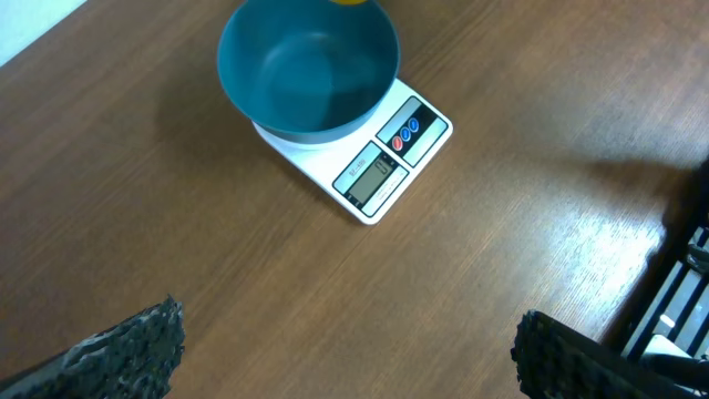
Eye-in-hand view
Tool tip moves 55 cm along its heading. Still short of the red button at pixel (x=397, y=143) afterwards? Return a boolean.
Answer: false
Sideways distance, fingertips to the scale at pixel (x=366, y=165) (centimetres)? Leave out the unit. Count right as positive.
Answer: 1.2
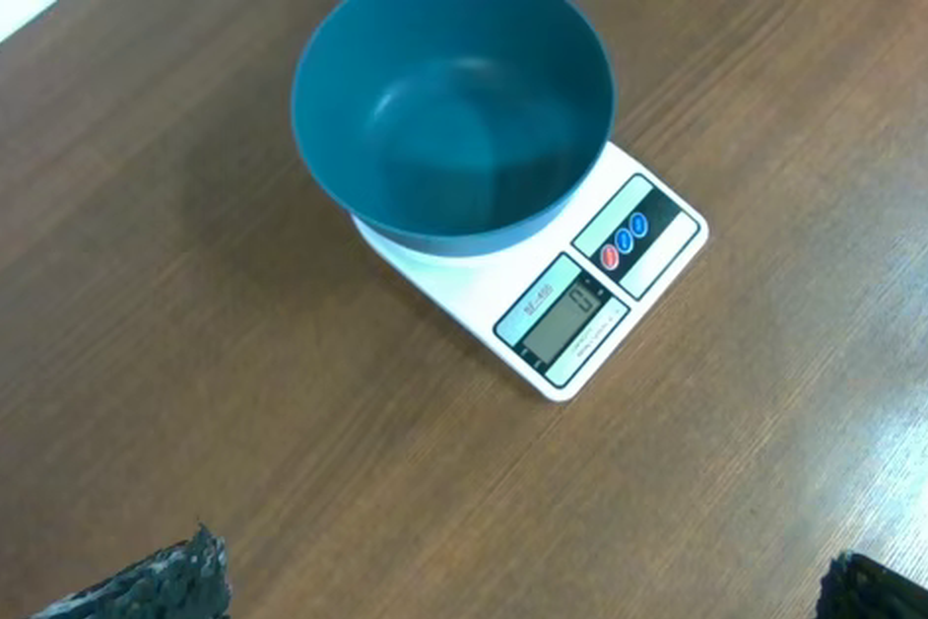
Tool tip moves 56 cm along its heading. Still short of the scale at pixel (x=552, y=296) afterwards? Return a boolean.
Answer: false
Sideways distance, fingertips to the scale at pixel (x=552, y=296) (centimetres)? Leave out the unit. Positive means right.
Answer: 1.1
